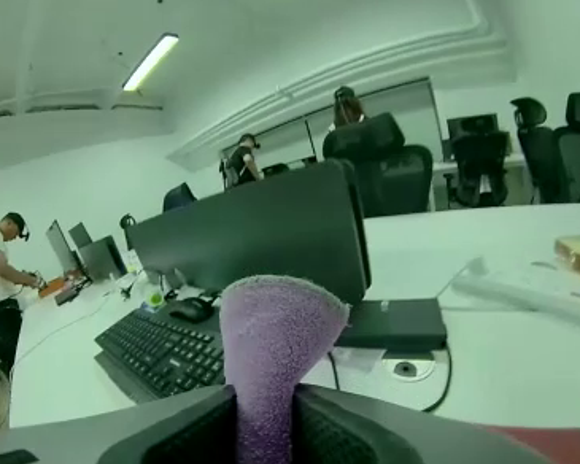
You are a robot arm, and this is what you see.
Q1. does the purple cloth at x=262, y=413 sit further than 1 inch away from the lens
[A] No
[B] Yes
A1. [B] Yes

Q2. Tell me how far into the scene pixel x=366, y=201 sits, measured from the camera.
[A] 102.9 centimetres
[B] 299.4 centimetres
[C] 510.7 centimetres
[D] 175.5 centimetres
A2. [A] 102.9 centimetres

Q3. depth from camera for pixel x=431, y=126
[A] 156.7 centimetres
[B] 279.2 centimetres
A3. [B] 279.2 centimetres

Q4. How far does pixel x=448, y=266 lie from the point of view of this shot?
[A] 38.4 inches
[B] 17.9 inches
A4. [B] 17.9 inches

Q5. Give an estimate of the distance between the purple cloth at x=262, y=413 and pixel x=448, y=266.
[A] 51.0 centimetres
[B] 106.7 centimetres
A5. [A] 51.0 centimetres

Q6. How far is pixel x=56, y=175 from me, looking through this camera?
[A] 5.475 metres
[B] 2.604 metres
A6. [B] 2.604 metres

